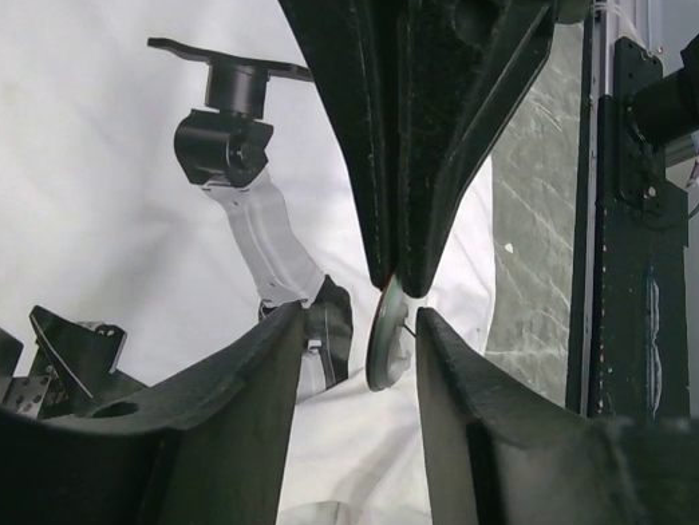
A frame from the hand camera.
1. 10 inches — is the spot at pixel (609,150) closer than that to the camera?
No.
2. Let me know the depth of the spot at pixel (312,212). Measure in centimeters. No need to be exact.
~36 centimeters.
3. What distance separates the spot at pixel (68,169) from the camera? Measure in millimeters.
~301 millimeters.
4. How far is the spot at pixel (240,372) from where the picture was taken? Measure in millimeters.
~95 millimeters.
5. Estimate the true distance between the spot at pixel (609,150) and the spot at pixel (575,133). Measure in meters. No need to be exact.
~0.04 meters.
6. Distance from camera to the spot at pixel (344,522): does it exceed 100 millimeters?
Yes.
